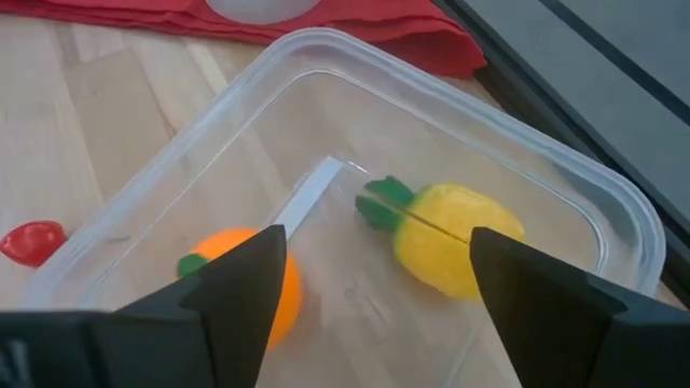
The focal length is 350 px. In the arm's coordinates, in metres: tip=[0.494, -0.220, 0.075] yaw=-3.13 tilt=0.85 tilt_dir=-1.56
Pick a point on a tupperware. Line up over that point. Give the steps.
Tupperware: at (331, 119)
Where the gripper would land: (366, 300)
Gap right in the image ≈ -0.019 m
Gap up in the image ≈ 0.110 m
Image right, in the arm's axes = (cos(yaw), sin(yaw)) = (cos(-3.13), sin(-3.13)) = (-1.000, -0.012)
Image up, in the arm's axes = (-sin(yaw), cos(yaw)) = (0.012, -1.000)
Move = gap right × image right + gap up × image up = -0.019 × (-1.000, -0.012) + 0.110 × (0.012, -1.000) = (0.020, -0.110) m
Target = tip + move = (0.494, -0.220) + (0.020, -0.110) = (0.514, -0.330) m
Distance to move = √(0.020² + (-0.110)²) = 0.112 m
Already lined up (within 0.02 m)? 0.112 ≥ 0.02, so no
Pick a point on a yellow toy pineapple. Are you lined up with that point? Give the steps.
Yellow toy pineapple: at (429, 219)
Where the gripper would land: (366, 300)
Gap right in the image ≈ 0.027 m
Gap up in the image ≈ 0.028 m
Image right, in the arm's axes = (cos(yaw), sin(yaw)) = (cos(-3.13), sin(-3.13)) = (-1.000, -0.012)
Image up, in the arm's axes = (-sin(yaw), cos(yaw)) = (0.012, -1.000)
Move = gap right × image right + gap up × image up = 0.027 × (-1.000, -0.012) + 0.028 × (0.012, -1.000) = (-0.027, -0.028) m
Target = tip + move = (0.494, -0.220) + (-0.027, -0.028) = (0.467, -0.248) m
Distance to move = √((-0.027)² + (-0.028)²) = 0.039 m
Lined up (within 0.02 m)? 0.039 ≥ 0.02, so no
